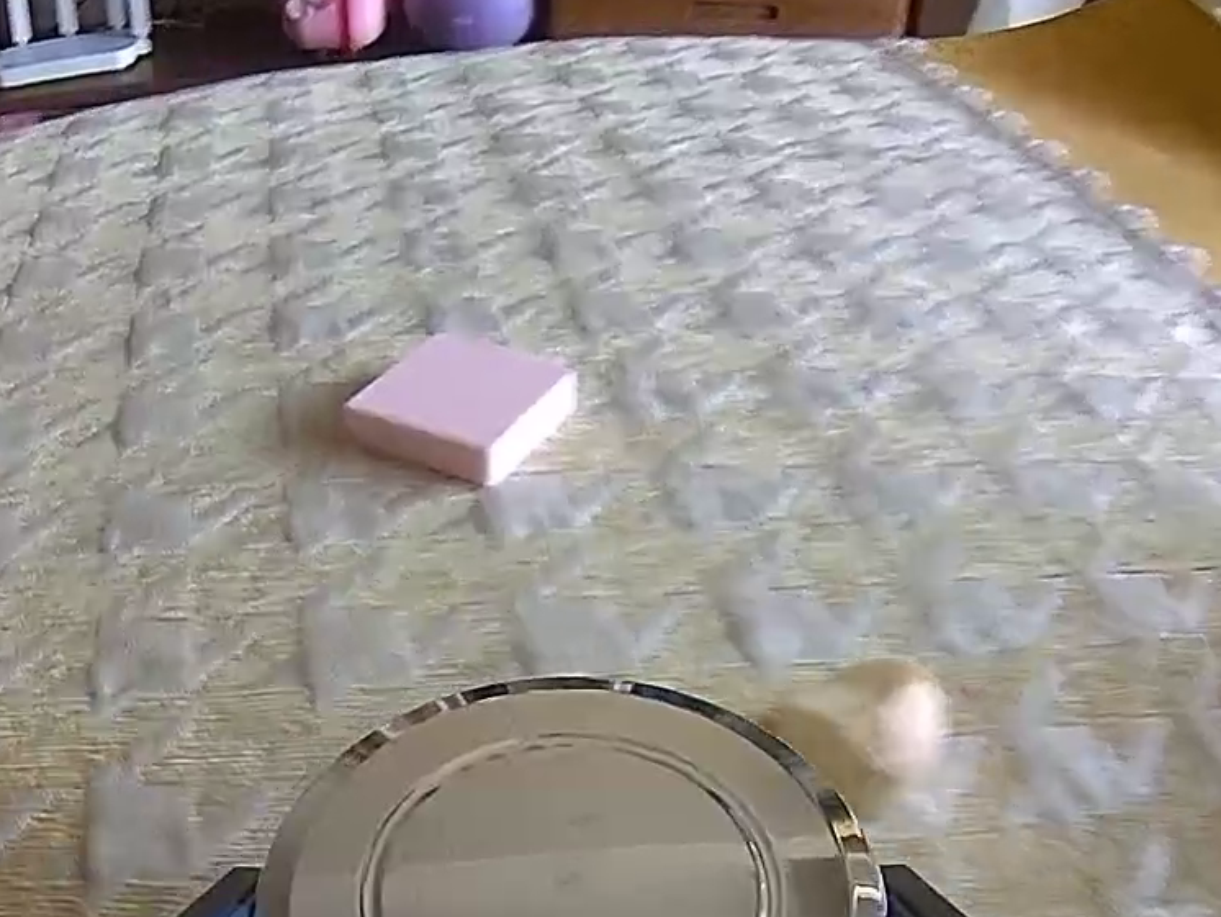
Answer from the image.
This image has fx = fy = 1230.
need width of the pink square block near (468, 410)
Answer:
Around 1.8 inches
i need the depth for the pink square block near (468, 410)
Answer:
Around 11.4 inches
